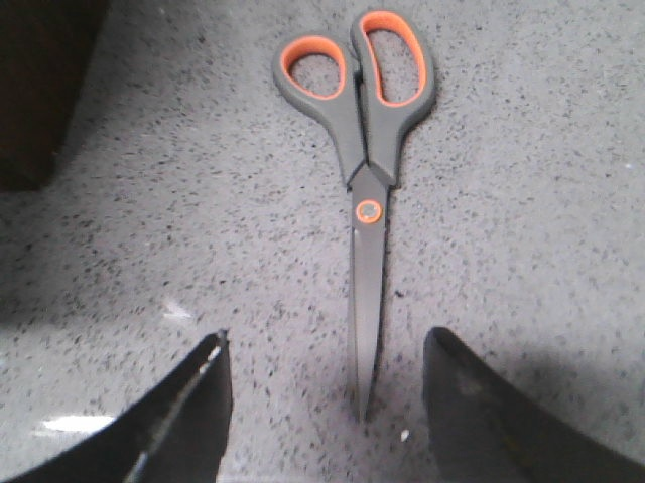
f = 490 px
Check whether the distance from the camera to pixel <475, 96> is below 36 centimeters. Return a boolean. True
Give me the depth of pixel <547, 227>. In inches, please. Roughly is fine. I'd say 8 inches.
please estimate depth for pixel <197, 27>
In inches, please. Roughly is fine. Roughly 11 inches.
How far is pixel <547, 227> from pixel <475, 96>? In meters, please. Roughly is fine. Roughly 0.08 meters in a straight line.
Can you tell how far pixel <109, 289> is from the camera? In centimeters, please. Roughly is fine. Looks like 21 centimeters.
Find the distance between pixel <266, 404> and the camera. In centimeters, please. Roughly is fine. Depth: 18 centimeters.
